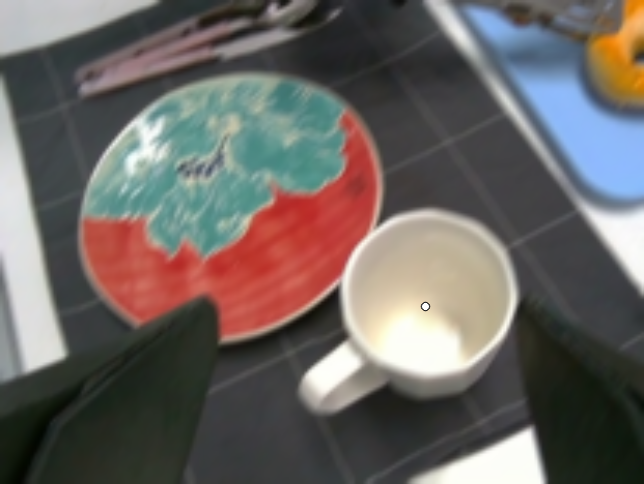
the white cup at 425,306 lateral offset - right by 2.8 cm
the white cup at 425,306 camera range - 34.2 cm
